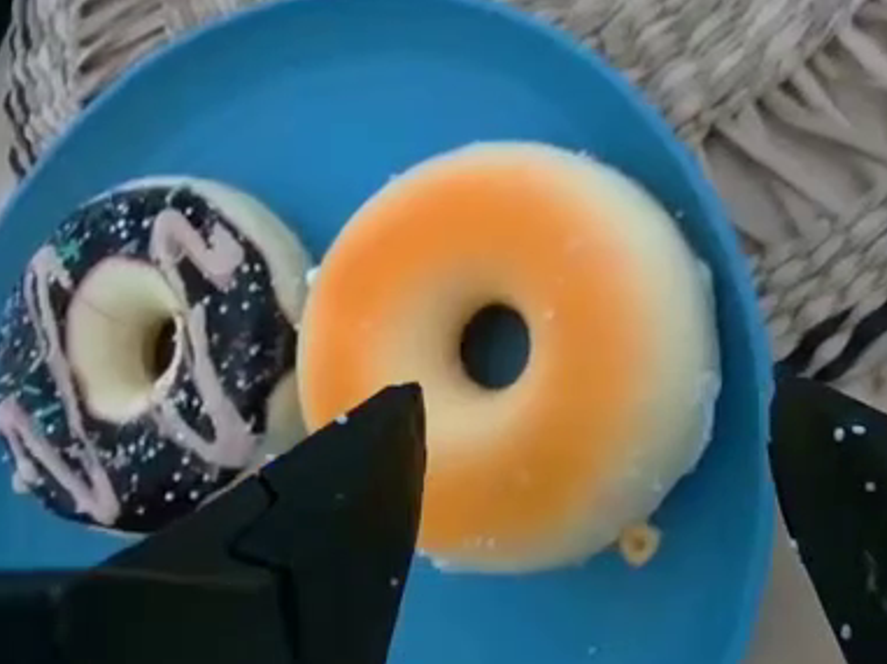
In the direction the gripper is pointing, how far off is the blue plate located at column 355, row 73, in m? 0.091 m
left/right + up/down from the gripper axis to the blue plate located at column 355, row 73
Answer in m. left: 0.051 m and up: 0.037 m
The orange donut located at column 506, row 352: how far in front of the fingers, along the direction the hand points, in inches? 1.4 in
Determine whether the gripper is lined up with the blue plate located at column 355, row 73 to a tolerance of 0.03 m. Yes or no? no
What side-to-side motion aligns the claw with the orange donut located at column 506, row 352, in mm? left: 13 mm
